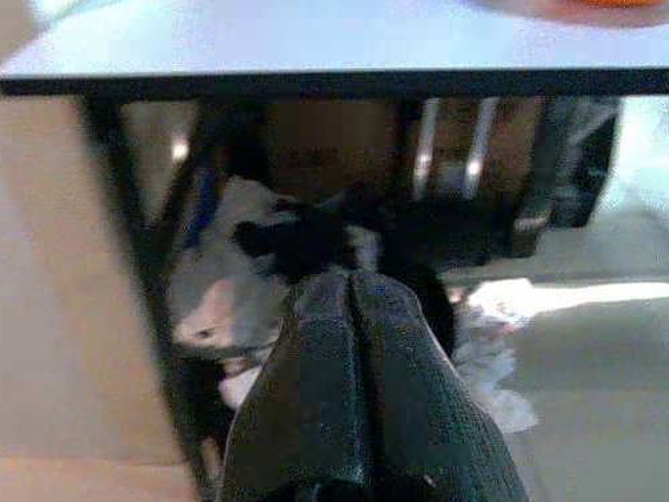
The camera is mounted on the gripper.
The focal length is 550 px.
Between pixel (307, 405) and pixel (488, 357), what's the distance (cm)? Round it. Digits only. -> 101
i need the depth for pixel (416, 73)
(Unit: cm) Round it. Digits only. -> 36
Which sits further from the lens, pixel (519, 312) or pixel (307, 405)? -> pixel (519, 312)
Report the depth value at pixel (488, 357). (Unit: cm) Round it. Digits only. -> 101
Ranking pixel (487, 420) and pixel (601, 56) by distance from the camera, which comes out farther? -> pixel (601, 56)
